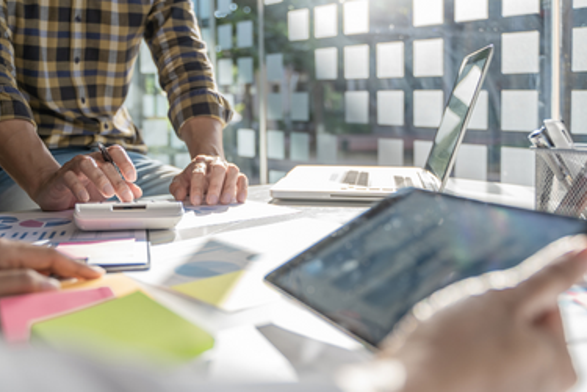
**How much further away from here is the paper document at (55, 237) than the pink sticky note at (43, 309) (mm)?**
207

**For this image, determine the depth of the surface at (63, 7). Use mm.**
1016

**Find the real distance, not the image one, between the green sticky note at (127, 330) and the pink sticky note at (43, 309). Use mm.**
64

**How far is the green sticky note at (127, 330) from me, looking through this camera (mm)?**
340

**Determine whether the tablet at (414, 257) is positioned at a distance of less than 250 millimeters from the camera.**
no

